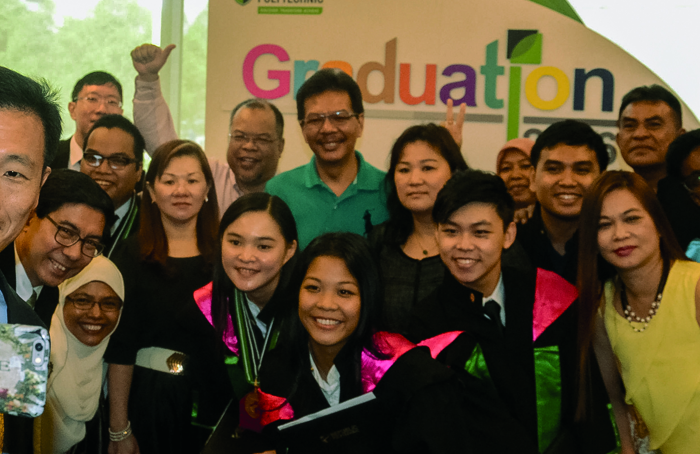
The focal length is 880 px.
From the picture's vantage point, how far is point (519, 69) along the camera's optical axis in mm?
4629

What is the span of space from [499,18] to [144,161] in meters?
2.51

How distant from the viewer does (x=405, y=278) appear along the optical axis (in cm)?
293

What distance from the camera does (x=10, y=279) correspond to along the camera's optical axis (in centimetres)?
274

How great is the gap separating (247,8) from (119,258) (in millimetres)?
2153

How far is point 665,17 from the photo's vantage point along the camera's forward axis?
5.29 metres

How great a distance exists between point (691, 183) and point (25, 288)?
2.37 m

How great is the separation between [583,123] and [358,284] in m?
1.68

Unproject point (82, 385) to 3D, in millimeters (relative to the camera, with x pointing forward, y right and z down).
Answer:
(2627, -805, 475)

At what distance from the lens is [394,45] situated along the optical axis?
4718mm

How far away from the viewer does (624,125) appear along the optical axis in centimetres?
391

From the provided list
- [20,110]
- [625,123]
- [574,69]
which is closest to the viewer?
[20,110]

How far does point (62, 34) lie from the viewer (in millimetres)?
5937

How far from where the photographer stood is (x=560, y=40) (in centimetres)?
464

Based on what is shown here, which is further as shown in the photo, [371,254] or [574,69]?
[574,69]

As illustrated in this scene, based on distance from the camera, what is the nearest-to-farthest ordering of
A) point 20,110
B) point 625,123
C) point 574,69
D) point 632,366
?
point 20,110 → point 632,366 → point 625,123 → point 574,69

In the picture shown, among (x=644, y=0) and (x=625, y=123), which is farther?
(x=644, y=0)

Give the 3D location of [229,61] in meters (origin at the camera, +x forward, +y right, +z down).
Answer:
(4.79, -0.67, -0.92)

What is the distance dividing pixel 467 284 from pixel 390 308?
0.36m

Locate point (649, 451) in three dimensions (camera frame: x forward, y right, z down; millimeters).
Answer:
(2594, 820, 612)

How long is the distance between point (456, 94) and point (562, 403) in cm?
238

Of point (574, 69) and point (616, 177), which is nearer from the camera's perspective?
point (616, 177)

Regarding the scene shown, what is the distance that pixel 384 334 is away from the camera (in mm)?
2517
